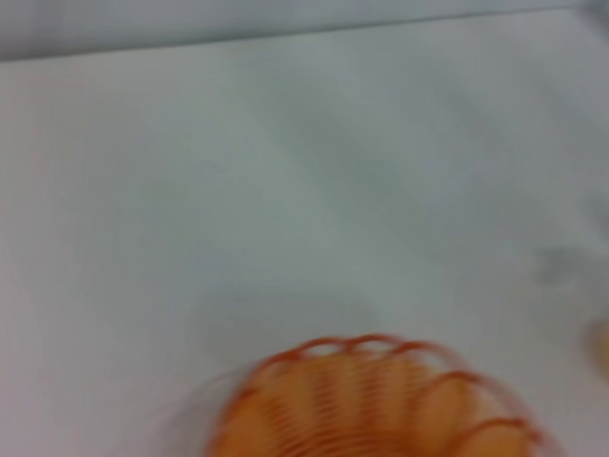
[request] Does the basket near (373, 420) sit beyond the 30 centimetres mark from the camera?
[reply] yes
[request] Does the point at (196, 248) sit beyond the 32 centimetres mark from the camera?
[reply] yes
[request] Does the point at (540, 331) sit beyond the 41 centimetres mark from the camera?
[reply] yes
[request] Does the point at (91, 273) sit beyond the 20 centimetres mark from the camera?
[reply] yes
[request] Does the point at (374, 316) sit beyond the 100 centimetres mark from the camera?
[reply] no
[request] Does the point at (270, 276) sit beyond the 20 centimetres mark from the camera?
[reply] yes
